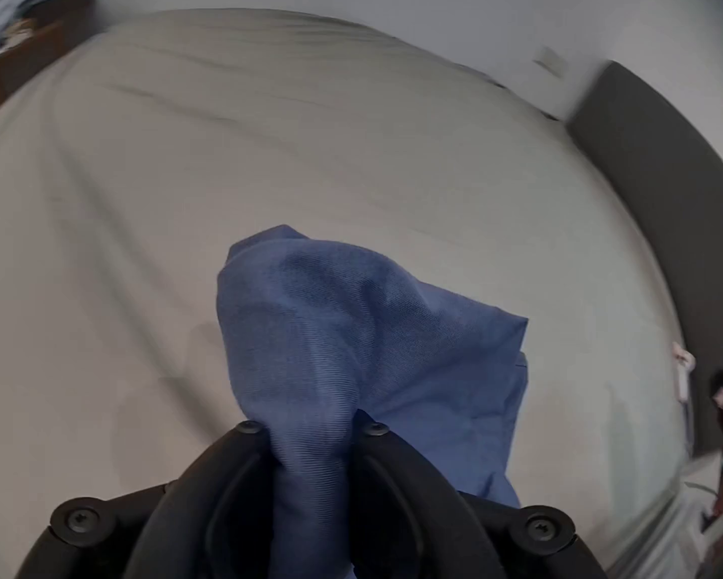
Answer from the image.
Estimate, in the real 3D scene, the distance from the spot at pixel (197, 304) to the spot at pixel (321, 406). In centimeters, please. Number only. 14.3
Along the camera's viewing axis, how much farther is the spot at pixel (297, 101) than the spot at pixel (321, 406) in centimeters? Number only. 26.6
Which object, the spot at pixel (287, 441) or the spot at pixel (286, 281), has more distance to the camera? spot at pixel (286, 281)
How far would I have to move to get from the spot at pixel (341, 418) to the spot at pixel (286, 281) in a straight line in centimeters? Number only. 5.5
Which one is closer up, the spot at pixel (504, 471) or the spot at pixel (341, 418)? spot at pixel (341, 418)
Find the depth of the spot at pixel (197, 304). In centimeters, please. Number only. 18.4
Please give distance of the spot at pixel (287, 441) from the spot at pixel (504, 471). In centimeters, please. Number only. 20.6
